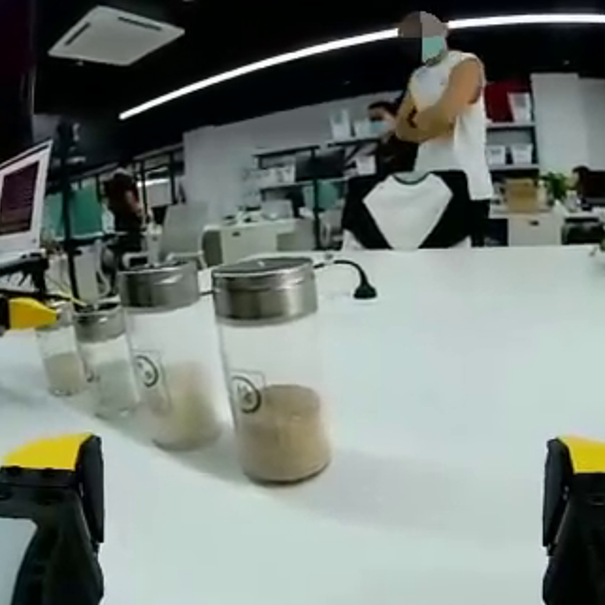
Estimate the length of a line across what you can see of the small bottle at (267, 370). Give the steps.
Actual span ≈ 5.1 cm
Edges: (225, 375), (320, 366)
Apparent span = √((320 - 225)² + (375 - 366)²) = 95 px
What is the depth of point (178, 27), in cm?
280.8
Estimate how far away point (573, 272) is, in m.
0.657
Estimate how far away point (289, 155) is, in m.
5.590
